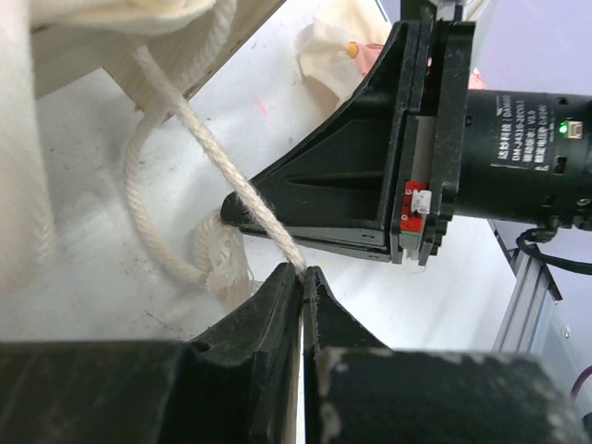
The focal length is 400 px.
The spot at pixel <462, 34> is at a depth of 0.16 meters.
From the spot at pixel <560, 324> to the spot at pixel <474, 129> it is 0.51 meters.
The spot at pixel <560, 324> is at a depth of 0.53 meters.
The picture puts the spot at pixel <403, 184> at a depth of 0.15 meters.
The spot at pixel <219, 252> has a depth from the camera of 0.22 meters.
